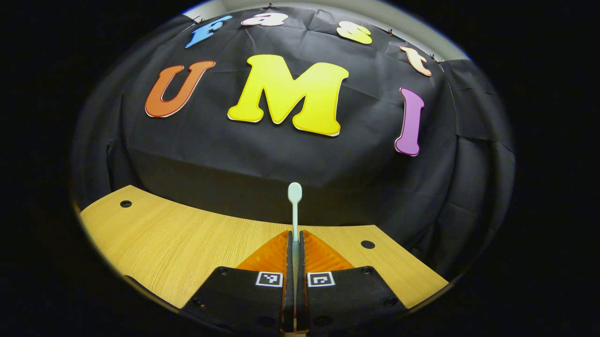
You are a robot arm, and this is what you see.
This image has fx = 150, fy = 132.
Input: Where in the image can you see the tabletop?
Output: x=187, y=243
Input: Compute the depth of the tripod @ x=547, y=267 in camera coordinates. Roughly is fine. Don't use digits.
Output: Not visible
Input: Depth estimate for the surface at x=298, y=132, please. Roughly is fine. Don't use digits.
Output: Forty-four centimetres
